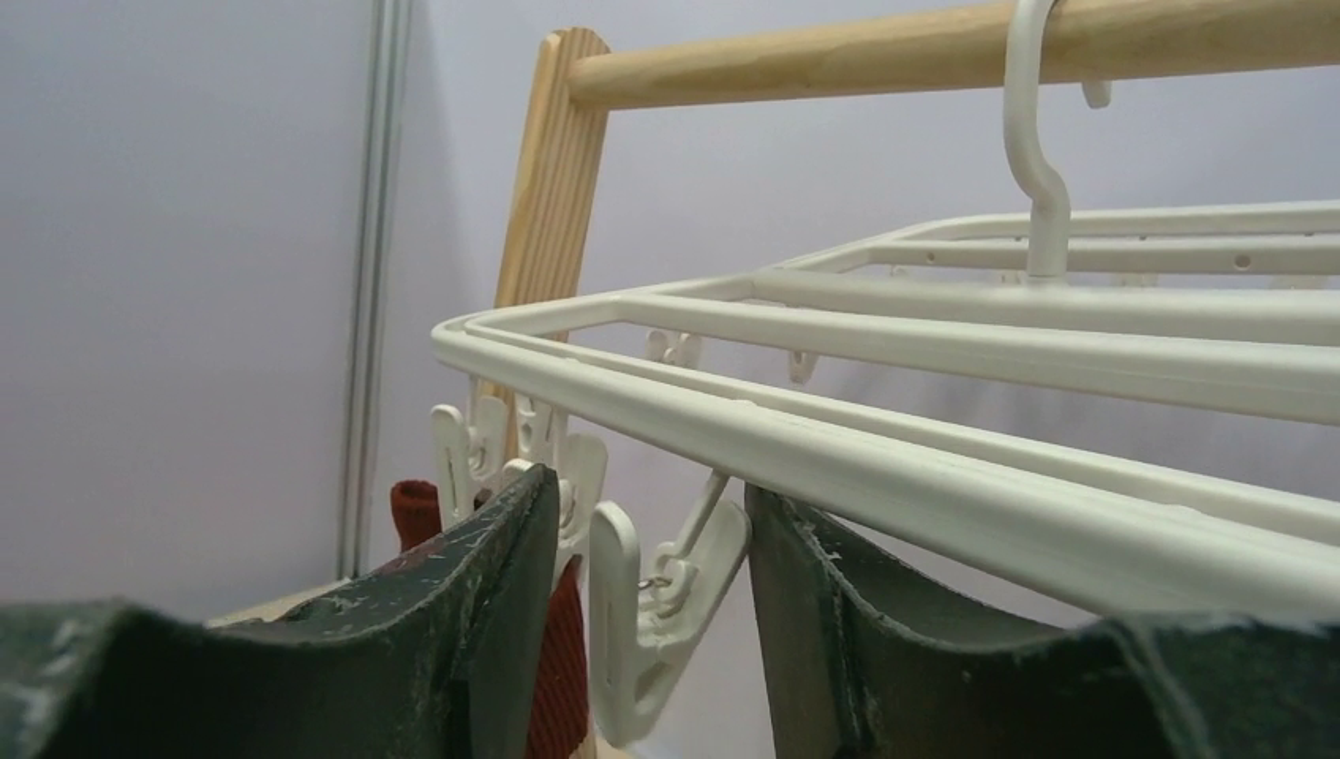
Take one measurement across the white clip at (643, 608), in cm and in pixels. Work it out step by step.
True span ~ 2.5 cm
Endpoints: (590, 608), (716, 608)
Span in pixels = 716 - 590 = 126 px
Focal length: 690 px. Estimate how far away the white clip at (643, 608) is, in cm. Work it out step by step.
Distance = focal length * true span / span in pixels = 690 * 2.5 / 126 = 13.7 cm
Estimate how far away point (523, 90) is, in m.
0.750
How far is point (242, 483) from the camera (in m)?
0.822
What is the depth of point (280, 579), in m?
0.885
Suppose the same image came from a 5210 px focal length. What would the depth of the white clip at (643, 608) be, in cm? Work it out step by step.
Distance = focal length * true span / span in pixels = 5210 * 2.5 / 126 = 103.4 cm
